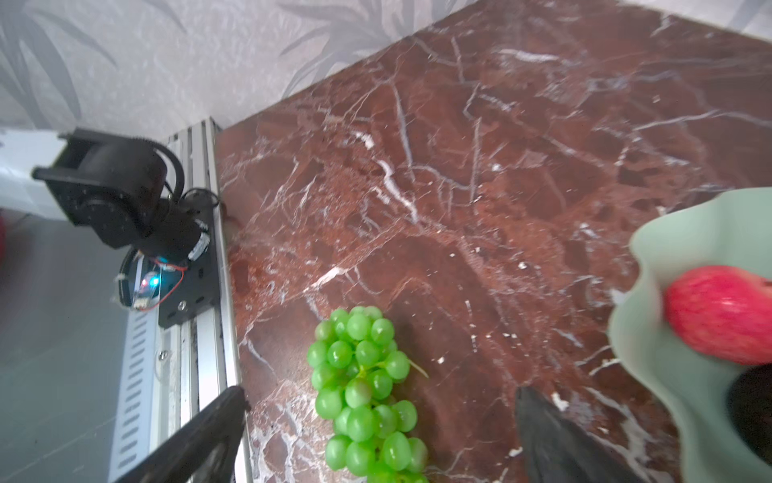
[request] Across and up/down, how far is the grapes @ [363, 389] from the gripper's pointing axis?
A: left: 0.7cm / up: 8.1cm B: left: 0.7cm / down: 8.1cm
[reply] B
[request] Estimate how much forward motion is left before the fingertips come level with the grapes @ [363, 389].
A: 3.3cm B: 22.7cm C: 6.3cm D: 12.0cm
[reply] C
